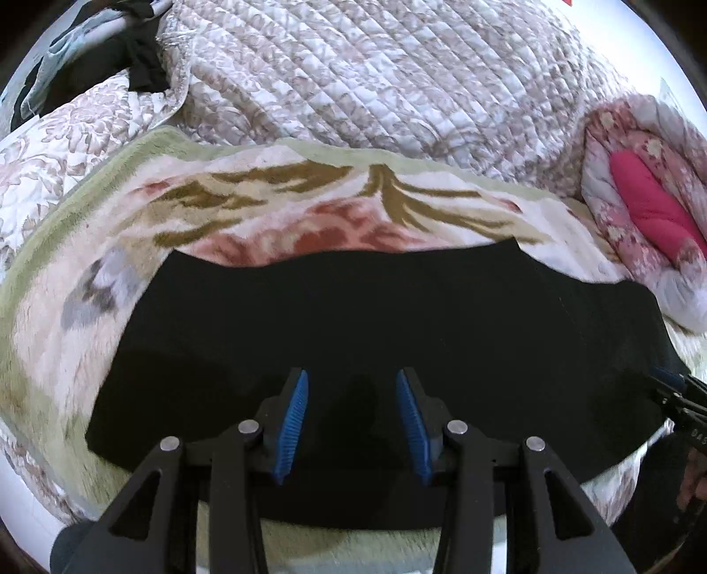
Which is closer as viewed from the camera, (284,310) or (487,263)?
(284,310)

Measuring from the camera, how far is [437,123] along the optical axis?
1.229ft

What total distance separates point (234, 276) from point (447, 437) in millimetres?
182

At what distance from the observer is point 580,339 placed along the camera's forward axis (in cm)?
17.9

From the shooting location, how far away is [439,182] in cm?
34.1

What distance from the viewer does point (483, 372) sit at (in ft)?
0.520

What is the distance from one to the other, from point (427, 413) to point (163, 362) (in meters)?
0.145

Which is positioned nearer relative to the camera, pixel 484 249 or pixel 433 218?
pixel 484 249

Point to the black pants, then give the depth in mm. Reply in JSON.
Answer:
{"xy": [376, 336], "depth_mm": 170}

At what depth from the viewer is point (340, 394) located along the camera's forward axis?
0.470 ft

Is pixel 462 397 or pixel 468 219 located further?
pixel 468 219

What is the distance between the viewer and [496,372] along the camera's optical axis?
15.9cm

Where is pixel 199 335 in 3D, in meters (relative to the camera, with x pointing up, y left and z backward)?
(-0.020, 0.094, -0.150)

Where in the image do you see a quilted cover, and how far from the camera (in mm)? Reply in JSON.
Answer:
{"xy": [376, 80], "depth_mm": 340}

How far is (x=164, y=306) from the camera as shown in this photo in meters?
0.155

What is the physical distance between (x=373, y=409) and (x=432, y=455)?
0.240ft

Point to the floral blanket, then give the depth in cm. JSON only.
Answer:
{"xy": [309, 208], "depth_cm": 27.5}

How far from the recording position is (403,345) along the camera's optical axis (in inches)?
6.56

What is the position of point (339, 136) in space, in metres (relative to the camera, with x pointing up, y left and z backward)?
(0.285, 0.017, -0.400)

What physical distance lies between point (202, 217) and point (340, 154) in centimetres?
24.5

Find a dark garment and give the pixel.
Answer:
(133, 66)
